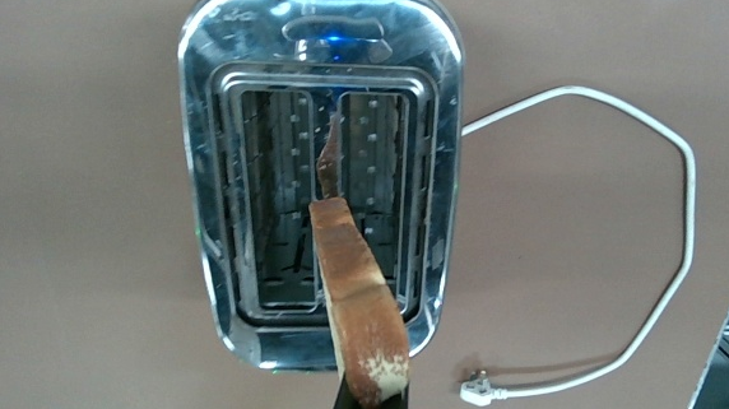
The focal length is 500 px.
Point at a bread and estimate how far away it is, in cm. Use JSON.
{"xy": [370, 335], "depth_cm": 13.7}
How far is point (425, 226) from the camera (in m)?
0.30
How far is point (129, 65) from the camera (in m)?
0.41
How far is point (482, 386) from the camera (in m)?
0.58
